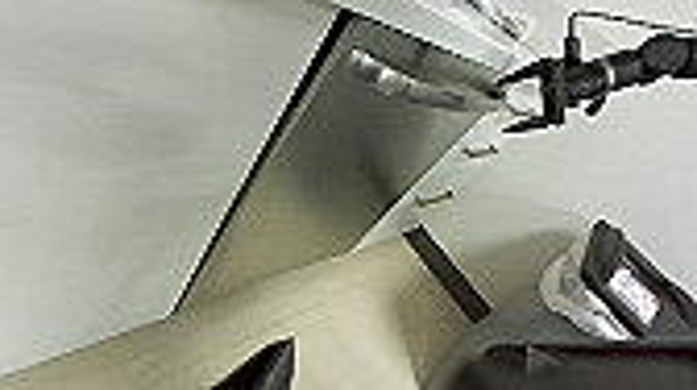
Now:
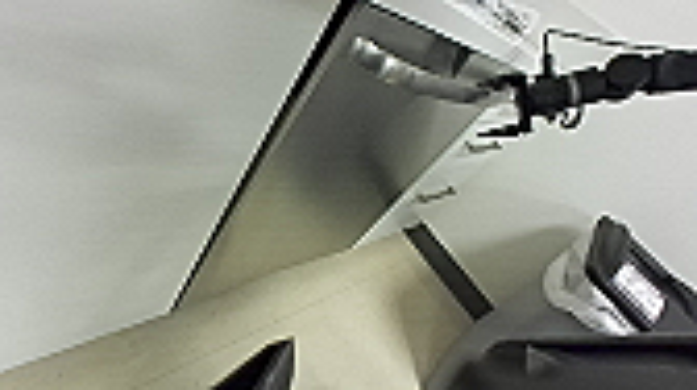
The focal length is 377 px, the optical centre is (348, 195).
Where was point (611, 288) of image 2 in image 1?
[607, 292]
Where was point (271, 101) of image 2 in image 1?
[271, 109]
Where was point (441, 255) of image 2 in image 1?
[441, 259]
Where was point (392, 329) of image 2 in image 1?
[390, 333]
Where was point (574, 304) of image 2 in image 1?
[570, 309]
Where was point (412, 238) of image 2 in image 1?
[412, 242]
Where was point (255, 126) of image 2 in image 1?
[255, 134]
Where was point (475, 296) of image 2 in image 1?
[474, 300]
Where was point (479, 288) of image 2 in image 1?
[478, 292]
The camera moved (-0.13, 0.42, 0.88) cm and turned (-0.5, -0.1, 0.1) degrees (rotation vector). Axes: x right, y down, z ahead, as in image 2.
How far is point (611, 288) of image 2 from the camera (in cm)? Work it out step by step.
Match in image 1: (607, 292)
Lens distortion: small
Without the rotation = (607, 292) rotated by (0.5, 0.1, -0.1) degrees = (608, 288)
Shift in x = 608 - 611 = -3 px, too small to triangulate
Depth ~ 79.4 cm
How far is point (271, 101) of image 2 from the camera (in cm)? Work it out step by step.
Match in image 1: (271, 109)
Lens distortion: small
Without the rotation = (271, 109) rotated by (0.5, 0.1, -0.1) degrees = (271, 106)
Shift in y = 106 - 101 = 5 px, too small to triangulate
Depth ~ 48.1 cm
